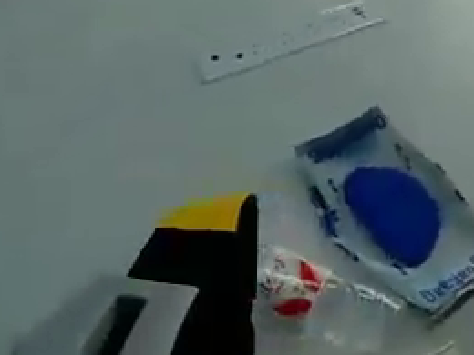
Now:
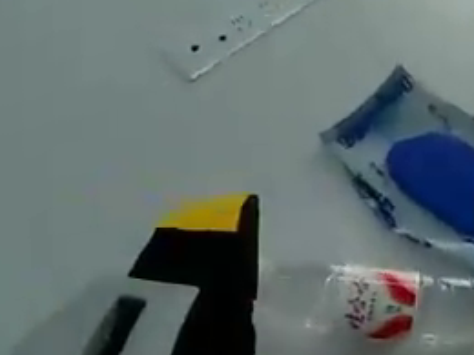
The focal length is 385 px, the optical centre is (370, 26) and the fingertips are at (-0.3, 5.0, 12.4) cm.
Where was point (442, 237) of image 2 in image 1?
[371, 256]
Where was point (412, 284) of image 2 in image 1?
[320, 278]
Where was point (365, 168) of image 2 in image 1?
[323, 182]
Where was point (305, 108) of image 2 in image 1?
[291, 123]
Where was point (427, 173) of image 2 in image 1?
[377, 201]
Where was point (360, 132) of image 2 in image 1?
[330, 153]
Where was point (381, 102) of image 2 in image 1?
[354, 133]
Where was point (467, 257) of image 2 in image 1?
[390, 278]
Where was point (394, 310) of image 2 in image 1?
[299, 291]
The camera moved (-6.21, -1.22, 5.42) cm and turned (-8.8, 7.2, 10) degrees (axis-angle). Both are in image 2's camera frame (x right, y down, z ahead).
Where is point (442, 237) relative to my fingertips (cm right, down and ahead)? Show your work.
In image 1: (371, 256)
Lens distortion: noticeable, but triangulation still works here
Without the rotation = (371, 256) rotated by (8.8, -7.2, -10) degrees = (357, 183)
Disparity in x = 357 - 442 = -85 px
Pixels from centre = 357 - 370 = -13 px
Depth = (focal length * move right - pixels from centre * move ahead) / disparity = (385 * (-6.21) - (-13) * 5.42) / (-85) = (-2390.85 - (-70.46)) / (-85) = -2320.39 / (-85) = 27.3 cm
Right of the camera: about 5.8 cm
Down from the camera: about 17.1 cm
Offset = (right, down, depth) - fingertips = (5.8, 17.1, 27.3) - (-0.3, 5.0, 12.4) = (6.1, 12.1, 14.9) cm
Between the fingers? no
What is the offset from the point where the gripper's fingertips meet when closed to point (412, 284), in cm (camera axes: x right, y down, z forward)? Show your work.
In image 1: (320, 278)
Lens distortion: too large to triangulate
Estimated depth: about 20.0 cm
Right of the camera: about 2.6 cm
Down from the camera: about 16.2 cm
Offset = (right, down, depth) - fingertips = (2.6, 16.2, 20.0) - (-0.3, 5.0, 12.4) = (2.9, 11.2, 7.6) cm
Between the fingers? no
